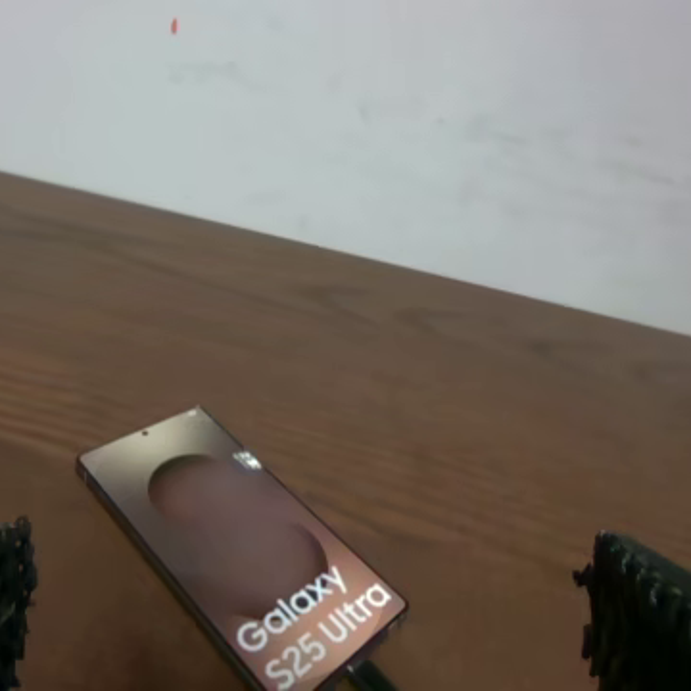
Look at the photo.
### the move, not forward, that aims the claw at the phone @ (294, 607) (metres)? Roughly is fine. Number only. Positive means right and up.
-0.01, -0.15

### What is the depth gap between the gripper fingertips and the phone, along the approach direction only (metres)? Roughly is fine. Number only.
0.12

